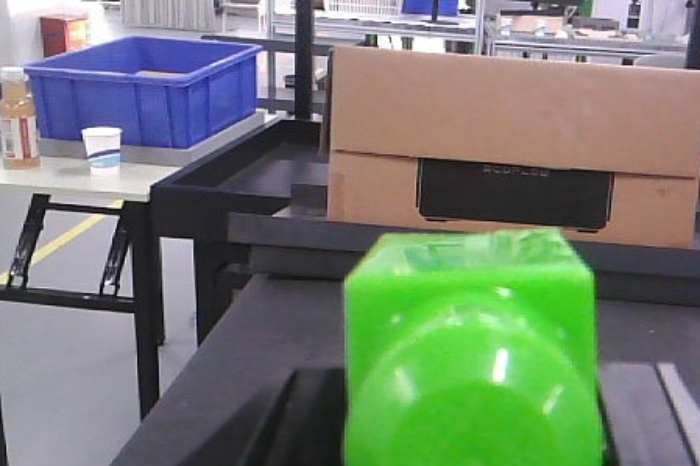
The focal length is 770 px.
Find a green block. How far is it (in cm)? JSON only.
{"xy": [474, 441], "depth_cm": 7.5}
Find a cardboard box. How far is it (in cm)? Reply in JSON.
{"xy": [446, 142], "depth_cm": 93.1}
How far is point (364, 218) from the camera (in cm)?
95.4
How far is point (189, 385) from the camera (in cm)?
72.7
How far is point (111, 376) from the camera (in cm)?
201.5
